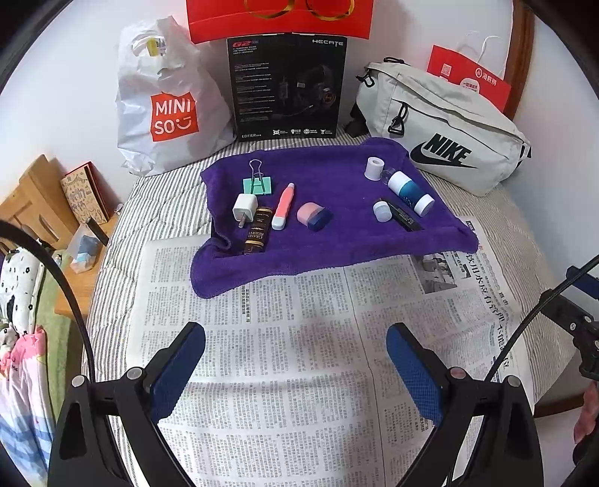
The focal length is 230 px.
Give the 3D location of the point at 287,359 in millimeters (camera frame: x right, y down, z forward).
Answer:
(-8, 98, 213)

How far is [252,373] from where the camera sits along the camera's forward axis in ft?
0.670

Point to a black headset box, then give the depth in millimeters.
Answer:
(286, 86), 337 millimeters

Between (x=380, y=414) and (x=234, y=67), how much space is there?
538 millimetres

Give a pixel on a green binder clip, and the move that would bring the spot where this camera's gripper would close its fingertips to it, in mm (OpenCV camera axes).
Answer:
(257, 183), offset (-57, -149, 196)

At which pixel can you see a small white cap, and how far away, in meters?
(382, 210), 0.296 meters

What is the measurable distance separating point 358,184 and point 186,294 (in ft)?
0.991

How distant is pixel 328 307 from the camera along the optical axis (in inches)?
9.71

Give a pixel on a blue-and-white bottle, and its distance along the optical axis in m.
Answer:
(410, 191), 0.307 m

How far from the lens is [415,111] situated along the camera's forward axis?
313 mm

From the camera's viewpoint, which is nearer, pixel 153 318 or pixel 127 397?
pixel 127 397

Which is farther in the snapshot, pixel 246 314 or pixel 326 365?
pixel 246 314

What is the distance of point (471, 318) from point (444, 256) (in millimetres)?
100

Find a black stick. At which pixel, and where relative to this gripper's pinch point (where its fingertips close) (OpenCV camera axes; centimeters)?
(406, 219), offset (15.9, -9.4, 16.9)

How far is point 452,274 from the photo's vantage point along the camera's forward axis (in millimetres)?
268

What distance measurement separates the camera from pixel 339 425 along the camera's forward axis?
0.173 m

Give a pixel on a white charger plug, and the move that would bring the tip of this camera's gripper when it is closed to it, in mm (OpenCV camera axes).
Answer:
[245,208], offset (-65, -102, 155)

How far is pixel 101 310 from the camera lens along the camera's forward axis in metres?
0.233

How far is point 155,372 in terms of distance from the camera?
0.066 m

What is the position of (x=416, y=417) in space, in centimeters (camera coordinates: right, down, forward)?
(12.4, 16.2, 17.1)

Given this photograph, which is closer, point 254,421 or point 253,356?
point 254,421

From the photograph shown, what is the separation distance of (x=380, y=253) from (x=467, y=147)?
0.985 ft

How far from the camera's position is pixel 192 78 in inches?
9.26
